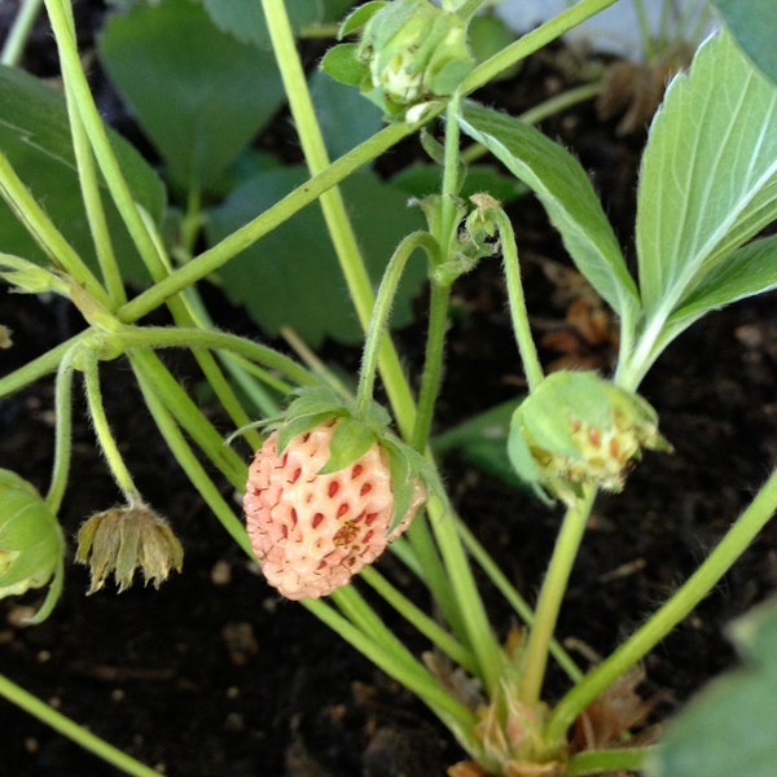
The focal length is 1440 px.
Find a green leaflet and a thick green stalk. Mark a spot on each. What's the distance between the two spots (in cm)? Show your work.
Green leaflet: at (558, 198), depth ≈ 22.7 cm
Thick green stalk: at (262, 223), depth ≈ 22.2 cm
Offset across the image ≈ 4.7 cm
Depth offset = 22.7 - 22.2 = 0.5 cm
Straight-line distance = √(offset across the image² + depth offset²) = √(4.7² + 0.5²) = 4.7 cm
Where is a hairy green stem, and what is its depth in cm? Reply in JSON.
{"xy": [93, 203], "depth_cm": 24.3}
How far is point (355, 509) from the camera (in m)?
0.220
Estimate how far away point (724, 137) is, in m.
0.244
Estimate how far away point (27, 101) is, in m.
0.268
